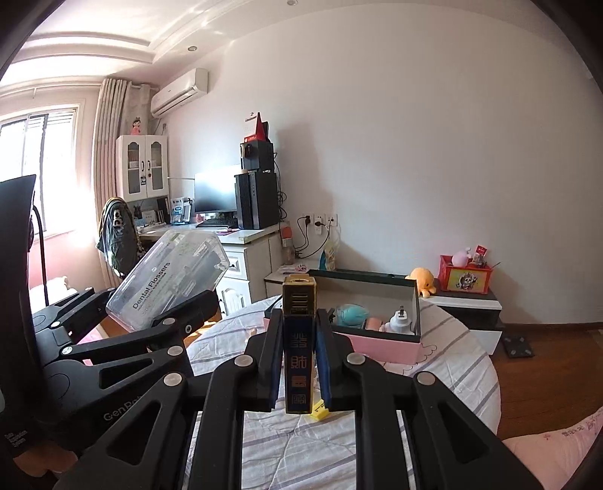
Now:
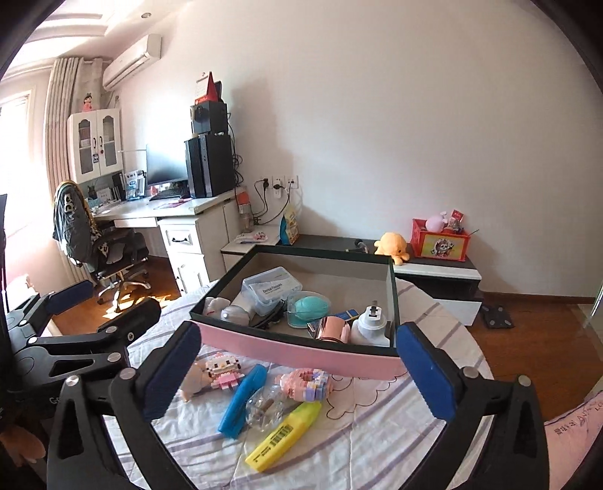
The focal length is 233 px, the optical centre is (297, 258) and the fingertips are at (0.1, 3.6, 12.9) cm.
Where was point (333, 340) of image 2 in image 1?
[372, 331]
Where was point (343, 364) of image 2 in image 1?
[379, 350]
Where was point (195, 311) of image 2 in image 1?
[271, 310]
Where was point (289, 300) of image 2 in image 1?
[337, 309]
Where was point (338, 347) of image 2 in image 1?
[376, 335]
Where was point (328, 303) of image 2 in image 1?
[367, 311]
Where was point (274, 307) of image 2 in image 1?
[326, 313]
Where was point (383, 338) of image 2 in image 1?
[409, 331]
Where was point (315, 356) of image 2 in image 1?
[358, 342]
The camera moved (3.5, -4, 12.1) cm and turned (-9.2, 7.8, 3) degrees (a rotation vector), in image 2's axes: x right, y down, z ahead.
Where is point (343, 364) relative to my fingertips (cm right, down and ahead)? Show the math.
In image 1: (379, 350)
Lens distortion: large, but it mostly cancels out here
Corrected for the turn = (379, 350) rotated by (9.2, -7.8, -3) degrees = (345, 303)
Parallax in y = 303 − 364 = -61 px
Pixels from centre = 303 − 258 = 45 px
Depth = (focal length × move down − pixels from centre × move ahead) / parallax = (233 × (-4) − 45 × 12.1) / (-61) = (-932 − 544.5) / (-61) = -1476.5 / (-61) = 24.2 cm
Right of the camera ≈ 5.3 cm
Down from the camera ≈ 12.1 cm
From the fingertips = (right, down, depth) − fingertips = (5.3, 12.1, 24.2) − (0.1, 3.6, 12.9) = (5.2, 8.5, 11.3) cm
If I closed now, would that point be between the fingertips? no
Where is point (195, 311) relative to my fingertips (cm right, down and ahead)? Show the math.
In image 1: (271, 310)
Lens distortion: too large to triangulate
Estimated depth ≈ 30.6 cm
Right of the camera ≈ -14.7 cm
Down from the camera ≈ 7.7 cm
From the fingertips = (right, down, depth) − fingertips = (-14.7, 7.7, 30.6) − (0.1, 3.6, 12.9) = (-14.8, 4.1, 17.7) cm
If I closed now, would that point be between the fingertips? no
